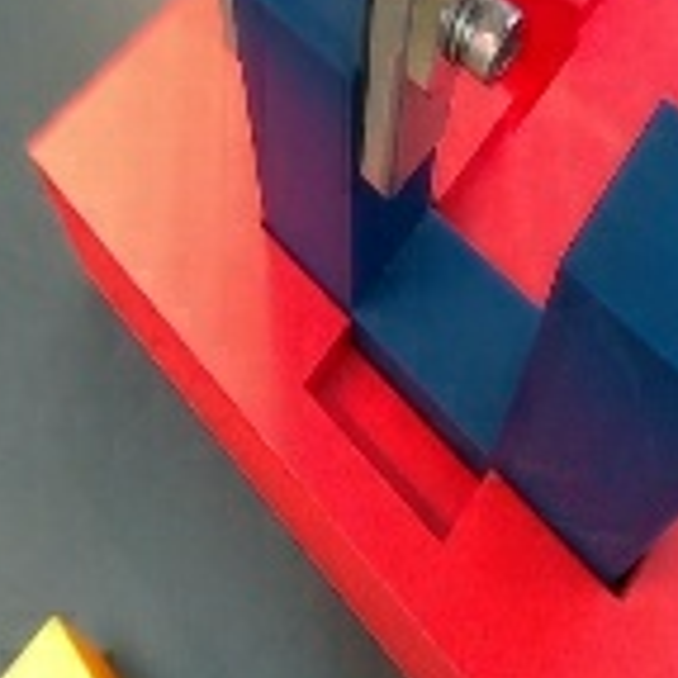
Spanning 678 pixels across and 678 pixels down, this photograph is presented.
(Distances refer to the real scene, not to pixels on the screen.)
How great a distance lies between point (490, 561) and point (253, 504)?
0.271ft

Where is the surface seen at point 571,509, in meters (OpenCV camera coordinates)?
(0.046, 0.025, 0.155)

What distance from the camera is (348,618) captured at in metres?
0.210

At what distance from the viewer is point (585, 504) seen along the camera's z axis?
0.150m

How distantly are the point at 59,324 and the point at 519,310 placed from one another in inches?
5.82

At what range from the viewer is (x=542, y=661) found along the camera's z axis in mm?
154

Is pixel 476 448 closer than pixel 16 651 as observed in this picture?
Yes

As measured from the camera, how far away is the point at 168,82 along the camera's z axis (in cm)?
20.6

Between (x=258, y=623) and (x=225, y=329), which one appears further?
(x=258, y=623)

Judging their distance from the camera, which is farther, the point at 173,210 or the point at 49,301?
the point at 49,301

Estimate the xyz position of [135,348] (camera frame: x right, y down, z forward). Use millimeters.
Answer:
(-66, 2, 238)

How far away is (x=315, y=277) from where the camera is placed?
0.598 feet

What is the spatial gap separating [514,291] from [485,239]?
14 millimetres

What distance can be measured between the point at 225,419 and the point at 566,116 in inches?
4.52

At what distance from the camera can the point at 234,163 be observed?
196 millimetres

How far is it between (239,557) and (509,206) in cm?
10.6

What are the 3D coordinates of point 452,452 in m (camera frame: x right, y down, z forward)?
(0.027, 0.020, 0.185)

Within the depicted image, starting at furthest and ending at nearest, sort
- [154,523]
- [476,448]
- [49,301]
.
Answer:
[49,301] → [154,523] → [476,448]

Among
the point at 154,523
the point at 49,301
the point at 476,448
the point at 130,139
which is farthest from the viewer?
the point at 49,301

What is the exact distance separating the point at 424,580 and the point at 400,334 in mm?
45

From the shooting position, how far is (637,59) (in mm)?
217

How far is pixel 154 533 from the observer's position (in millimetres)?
219

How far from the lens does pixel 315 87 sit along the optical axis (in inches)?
5.36
